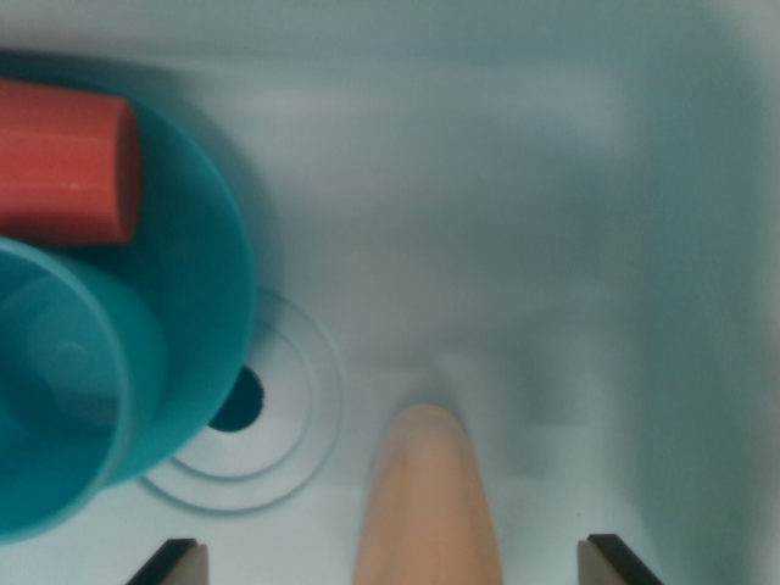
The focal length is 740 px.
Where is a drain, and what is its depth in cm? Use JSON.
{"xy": [244, 402], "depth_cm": 18.6}
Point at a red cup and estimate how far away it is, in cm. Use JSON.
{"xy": [63, 165], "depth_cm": 14.5}
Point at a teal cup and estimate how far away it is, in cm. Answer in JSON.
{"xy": [55, 390], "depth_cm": 18.1}
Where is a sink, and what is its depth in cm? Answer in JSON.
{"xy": [512, 195], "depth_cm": 17.9}
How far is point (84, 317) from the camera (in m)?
0.177
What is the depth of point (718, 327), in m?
0.137
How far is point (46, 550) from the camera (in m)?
0.190
